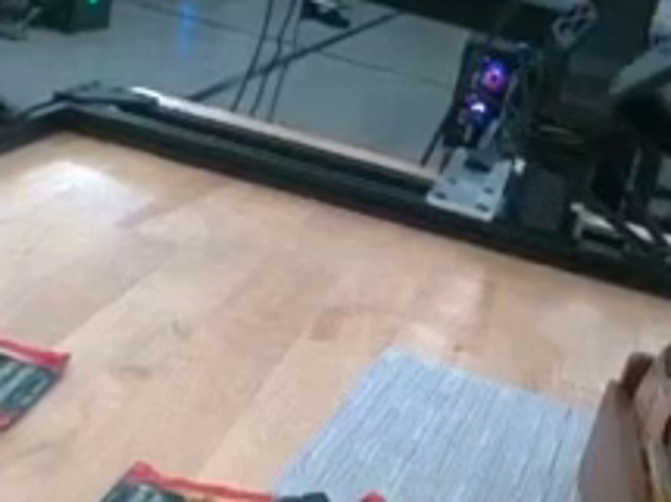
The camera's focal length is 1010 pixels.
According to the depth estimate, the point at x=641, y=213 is 714 mm from the camera.
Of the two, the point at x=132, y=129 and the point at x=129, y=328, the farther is the point at x=132, y=129.
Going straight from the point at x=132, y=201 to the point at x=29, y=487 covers 300 mm.
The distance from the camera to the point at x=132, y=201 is 632 mm.
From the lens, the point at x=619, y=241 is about 701 mm away.
